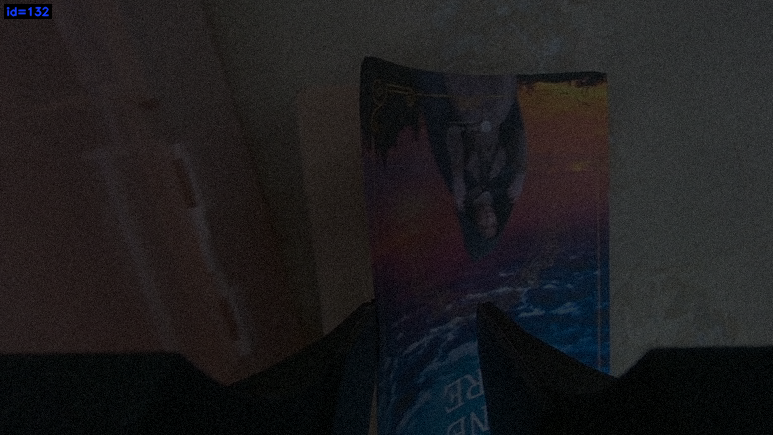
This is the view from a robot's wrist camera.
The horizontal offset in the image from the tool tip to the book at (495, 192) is 0.032 m to the right.
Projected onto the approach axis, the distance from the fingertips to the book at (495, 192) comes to 0.073 m.
